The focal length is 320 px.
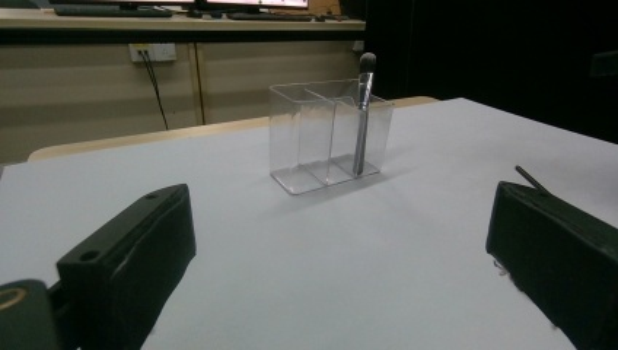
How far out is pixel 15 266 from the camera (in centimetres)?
23.1

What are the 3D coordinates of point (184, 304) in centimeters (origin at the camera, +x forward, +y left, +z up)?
(21.0, 8.4, -8.6)

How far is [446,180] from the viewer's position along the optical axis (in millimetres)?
380

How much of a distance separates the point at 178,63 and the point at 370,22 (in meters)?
0.85

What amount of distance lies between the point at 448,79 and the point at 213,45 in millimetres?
1039

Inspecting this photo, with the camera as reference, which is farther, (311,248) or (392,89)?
(392,89)

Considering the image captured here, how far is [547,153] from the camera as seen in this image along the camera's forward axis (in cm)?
46.5

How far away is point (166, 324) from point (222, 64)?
1.46 m

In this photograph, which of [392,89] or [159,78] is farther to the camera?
[392,89]

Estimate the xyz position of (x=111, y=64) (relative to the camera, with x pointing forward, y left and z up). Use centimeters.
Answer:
(122.4, 77.3, 43.1)

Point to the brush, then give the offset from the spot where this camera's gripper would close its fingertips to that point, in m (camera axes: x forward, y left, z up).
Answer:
[362,110], offset (0.211, -0.044, 0.074)

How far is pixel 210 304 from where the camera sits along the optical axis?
212 millimetres

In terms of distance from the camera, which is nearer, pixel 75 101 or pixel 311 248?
pixel 311 248

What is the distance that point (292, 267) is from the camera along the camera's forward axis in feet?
0.80

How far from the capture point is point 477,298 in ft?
0.75

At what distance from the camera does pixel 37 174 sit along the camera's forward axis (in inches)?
13.43

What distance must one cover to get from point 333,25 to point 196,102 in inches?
30.94

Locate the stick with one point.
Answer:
(532,180)

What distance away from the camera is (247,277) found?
23.3 cm
